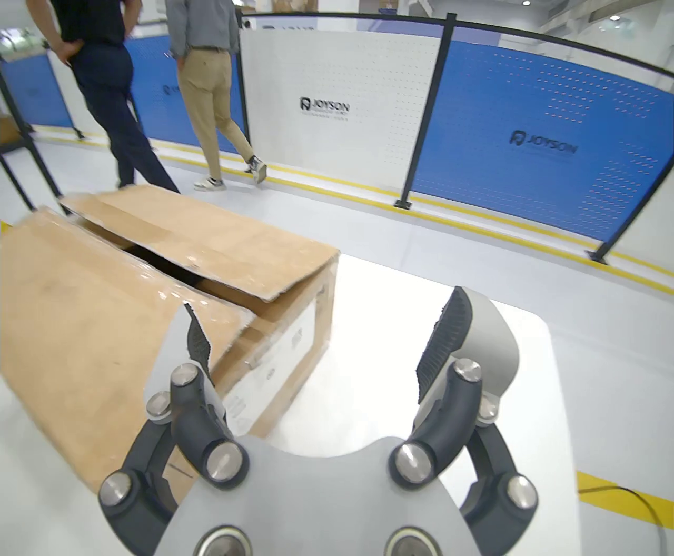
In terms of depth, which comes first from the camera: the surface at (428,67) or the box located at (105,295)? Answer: the box located at (105,295)
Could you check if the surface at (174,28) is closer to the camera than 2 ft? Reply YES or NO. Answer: NO
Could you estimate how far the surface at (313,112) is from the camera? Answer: 6.3 ft
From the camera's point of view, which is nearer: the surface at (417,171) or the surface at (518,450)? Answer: the surface at (518,450)
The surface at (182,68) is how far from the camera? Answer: 4.6 ft
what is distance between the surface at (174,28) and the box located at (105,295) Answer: 6.2 ft
